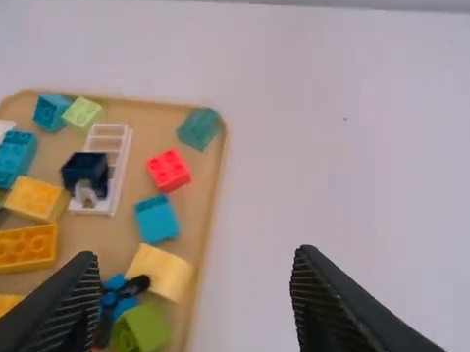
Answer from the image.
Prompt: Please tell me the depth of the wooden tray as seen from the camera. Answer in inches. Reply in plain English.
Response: The wooden tray sits about 13.6 inches away.

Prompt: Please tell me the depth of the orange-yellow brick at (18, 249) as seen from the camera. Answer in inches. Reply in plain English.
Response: The orange-yellow brick at (18, 249) sits about 12.9 inches away.

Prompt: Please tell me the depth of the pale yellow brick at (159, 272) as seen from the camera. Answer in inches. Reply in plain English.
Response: The pale yellow brick at (159, 272) sits about 12.0 inches away.

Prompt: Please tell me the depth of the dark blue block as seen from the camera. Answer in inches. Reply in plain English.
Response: The dark blue block sits about 13.0 inches away.

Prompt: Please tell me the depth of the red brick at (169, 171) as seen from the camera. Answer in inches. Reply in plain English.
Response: The red brick at (169, 171) sits about 14.1 inches away.

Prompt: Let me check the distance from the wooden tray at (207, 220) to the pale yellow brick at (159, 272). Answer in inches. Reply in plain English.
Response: Approximately 2.6 inches.

